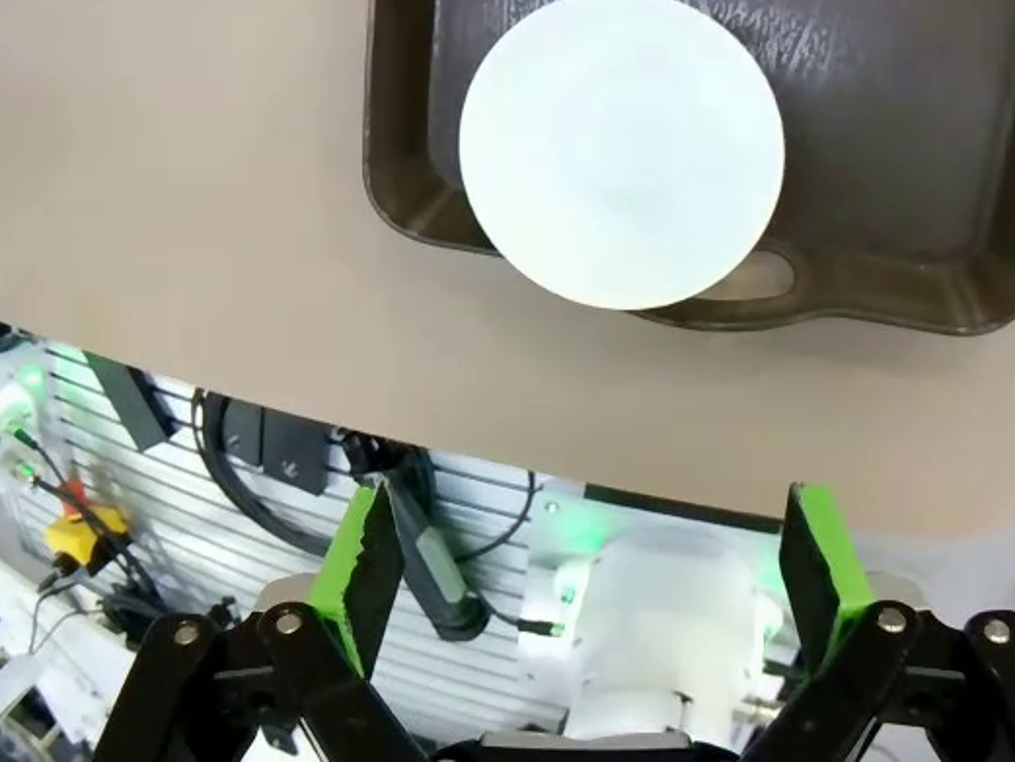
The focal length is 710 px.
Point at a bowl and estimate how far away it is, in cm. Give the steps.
Position in the image: (622, 149)
Opposite edges: (506, 33), (737, 265)
Span in pixels = √((737 − 506)² + (265 − 33)²) = 327 px
Physical span ≈ 11.3 cm
Distance from the camera = focal length × physical span ÷ span in pixels = 710 × 11.3 ÷ 327 = 24.5 cm
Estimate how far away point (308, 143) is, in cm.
32.1
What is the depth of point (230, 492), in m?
0.605
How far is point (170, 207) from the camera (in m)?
0.352
